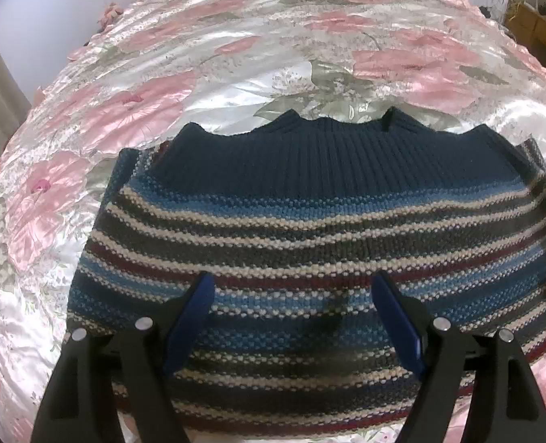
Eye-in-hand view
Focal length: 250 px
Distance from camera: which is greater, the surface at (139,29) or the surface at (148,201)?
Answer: Probably the surface at (139,29).
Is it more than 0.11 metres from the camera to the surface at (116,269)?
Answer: Yes
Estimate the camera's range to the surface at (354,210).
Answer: The camera is 0.174 metres from the surface at (354,210).
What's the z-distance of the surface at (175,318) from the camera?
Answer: Around 0.081 metres.
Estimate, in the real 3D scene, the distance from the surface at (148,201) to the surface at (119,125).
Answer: ~0.186 metres
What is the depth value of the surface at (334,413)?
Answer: The camera is 0.109 metres from the surface at (334,413).
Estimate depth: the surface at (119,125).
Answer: 0.282 metres from the camera.
